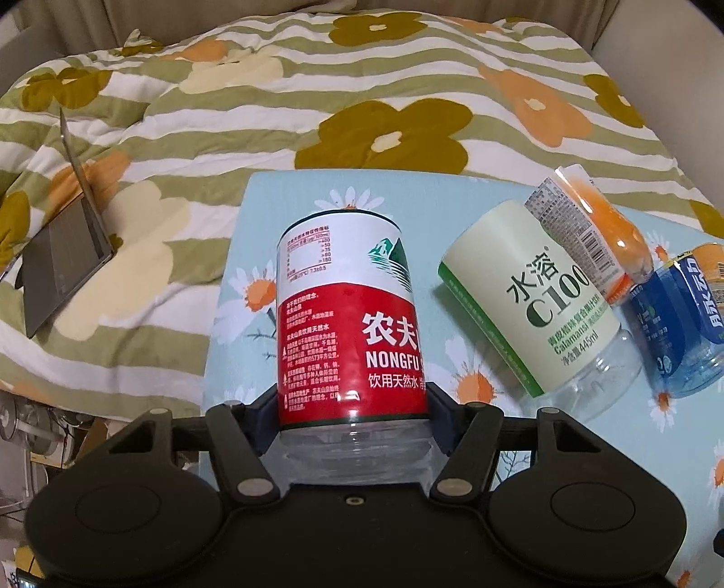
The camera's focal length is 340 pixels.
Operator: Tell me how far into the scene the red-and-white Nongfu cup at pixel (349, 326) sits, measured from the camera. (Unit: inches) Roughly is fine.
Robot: 5 in.
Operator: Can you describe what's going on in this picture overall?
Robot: A black gripper reaches in from the bottom of the view, with its jaws on either side of a red-and-white labelled container. Other cut-off or small plastic containers with colourful labels lie to the right on a light blue surface with a daisy pattern. Behind them is striped, flowery bedding with an open laptop resting on it at the left.
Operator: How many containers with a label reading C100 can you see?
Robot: Just one
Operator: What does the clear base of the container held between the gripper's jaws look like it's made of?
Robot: It looks like clear, see-through plastic.
